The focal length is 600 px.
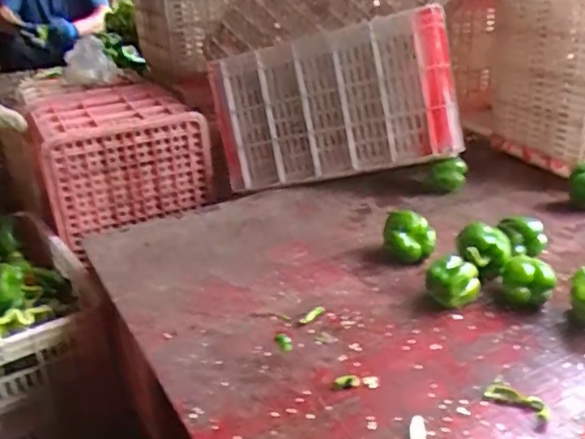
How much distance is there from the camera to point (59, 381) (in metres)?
1.007

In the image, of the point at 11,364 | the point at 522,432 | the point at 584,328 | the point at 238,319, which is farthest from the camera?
the point at 11,364

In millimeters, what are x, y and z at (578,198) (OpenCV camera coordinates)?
(536, -40, 1120)

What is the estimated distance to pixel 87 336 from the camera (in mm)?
997

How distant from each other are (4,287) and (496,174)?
113.5 centimetres

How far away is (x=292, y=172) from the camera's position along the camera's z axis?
4.524 ft

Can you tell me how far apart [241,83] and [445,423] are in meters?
0.874

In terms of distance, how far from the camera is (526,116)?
1.438m

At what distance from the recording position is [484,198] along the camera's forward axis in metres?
1.247

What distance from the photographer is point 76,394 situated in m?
1.013

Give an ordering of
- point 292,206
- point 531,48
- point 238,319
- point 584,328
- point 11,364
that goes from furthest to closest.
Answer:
1. point 531,48
2. point 292,206
3. point 11,364
4. point 238,319
5. point 584,328

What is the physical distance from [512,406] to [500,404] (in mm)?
13

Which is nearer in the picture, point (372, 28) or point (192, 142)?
point (372, 28)

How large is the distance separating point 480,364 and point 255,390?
11.11 inches

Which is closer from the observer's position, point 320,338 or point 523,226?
point 320,338

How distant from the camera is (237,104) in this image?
1.233 metres

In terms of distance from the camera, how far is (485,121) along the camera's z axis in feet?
4.736

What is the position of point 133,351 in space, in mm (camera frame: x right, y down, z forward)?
(-260, 215, 979)

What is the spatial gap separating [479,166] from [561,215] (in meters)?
0.385

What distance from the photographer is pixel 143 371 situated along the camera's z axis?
1.000m

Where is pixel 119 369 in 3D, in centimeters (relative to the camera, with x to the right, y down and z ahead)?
(-29.0, 25.2, 100.4)

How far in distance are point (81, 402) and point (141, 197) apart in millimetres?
513
